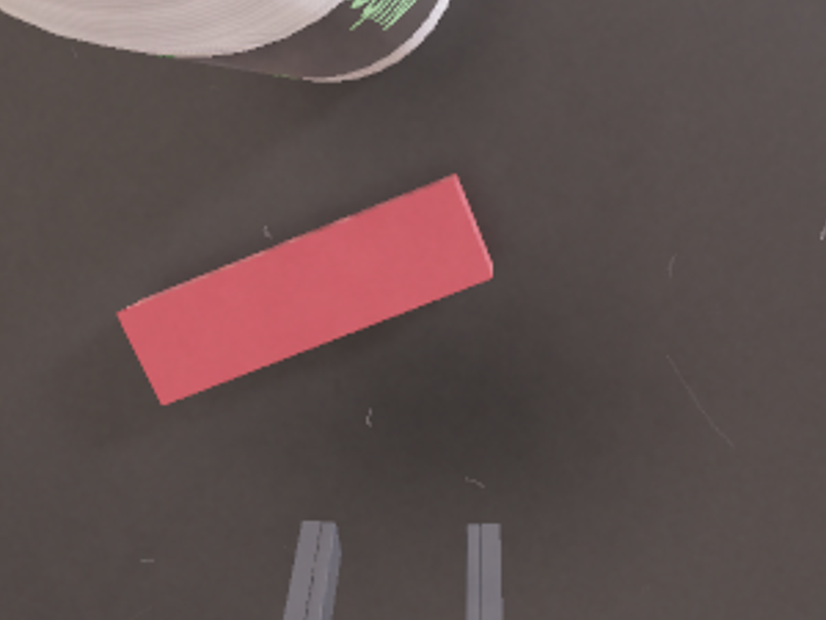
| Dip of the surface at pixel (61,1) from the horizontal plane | 60 deg |
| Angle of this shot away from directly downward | 16 deg |
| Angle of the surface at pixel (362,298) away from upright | 90 deg |
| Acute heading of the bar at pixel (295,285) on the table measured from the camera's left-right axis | 23 deg |
